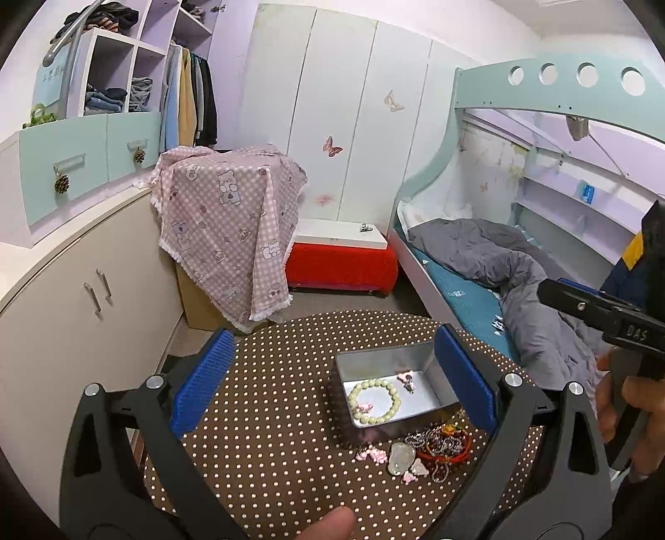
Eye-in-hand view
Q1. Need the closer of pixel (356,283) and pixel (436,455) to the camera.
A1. Pixel (436,455).

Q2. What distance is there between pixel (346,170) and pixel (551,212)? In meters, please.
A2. 1.58 meters.

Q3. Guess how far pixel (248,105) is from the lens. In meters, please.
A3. 1.30 meters.

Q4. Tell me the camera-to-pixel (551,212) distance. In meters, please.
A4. 1.39 meters.

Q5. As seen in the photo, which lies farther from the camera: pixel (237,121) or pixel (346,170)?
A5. Pixel (346,170).

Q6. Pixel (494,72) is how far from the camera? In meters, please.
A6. 0.92 meters.

